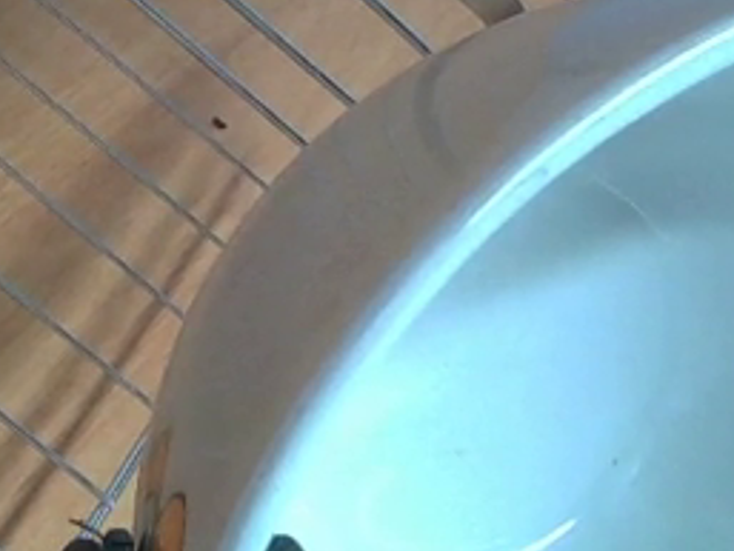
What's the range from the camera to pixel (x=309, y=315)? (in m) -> 0.083 m
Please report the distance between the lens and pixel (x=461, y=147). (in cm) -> 8.5 cm
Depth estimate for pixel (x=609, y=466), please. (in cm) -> 15.8 cm
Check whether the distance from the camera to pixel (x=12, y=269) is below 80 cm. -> Yes
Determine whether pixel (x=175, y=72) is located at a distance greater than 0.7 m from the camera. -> No
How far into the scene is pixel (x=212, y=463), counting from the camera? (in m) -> 0.083 m
